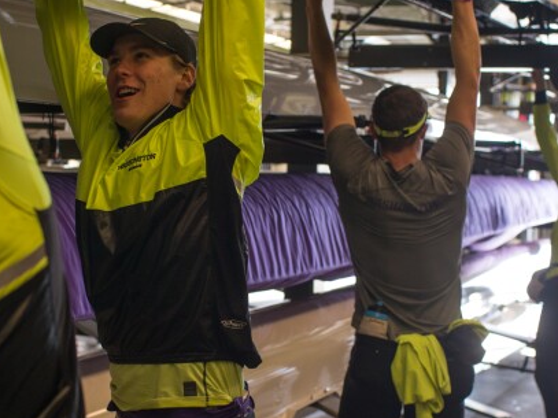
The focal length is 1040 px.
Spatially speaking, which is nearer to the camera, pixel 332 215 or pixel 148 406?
pixel 148 406

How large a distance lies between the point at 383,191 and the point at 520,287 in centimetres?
692

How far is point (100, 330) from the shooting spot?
6.24 feet

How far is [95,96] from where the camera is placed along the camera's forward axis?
1.99m

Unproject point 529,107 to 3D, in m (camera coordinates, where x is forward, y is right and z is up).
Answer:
(8.91, 2.13, 0.86)

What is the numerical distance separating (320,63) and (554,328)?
2442 millimetres

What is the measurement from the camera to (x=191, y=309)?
1.79 metres

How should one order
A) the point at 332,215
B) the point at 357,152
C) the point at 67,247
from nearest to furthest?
the point at 67,247
the point at 357,152
the point at 332,215

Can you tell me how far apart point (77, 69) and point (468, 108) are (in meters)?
1.26

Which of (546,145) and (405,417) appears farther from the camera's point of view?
(546,145)

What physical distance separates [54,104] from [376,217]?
3.06 feet

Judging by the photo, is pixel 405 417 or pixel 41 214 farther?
pixel 405 417

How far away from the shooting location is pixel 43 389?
1027 millimetres

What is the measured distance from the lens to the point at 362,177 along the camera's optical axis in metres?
2.87

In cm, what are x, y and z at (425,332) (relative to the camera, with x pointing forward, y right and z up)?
(290, 41, -34)

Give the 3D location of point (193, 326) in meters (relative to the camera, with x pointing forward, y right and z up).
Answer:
(1.79, -0.15, -0.20)

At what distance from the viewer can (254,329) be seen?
3.50 m

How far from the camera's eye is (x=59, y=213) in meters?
2.34

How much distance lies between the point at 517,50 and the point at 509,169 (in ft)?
8.04

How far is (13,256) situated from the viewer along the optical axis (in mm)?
964

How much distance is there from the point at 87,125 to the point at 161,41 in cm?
23

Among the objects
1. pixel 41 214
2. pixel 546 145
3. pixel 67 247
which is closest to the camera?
pixel 41 214

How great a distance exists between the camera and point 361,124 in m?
4.13
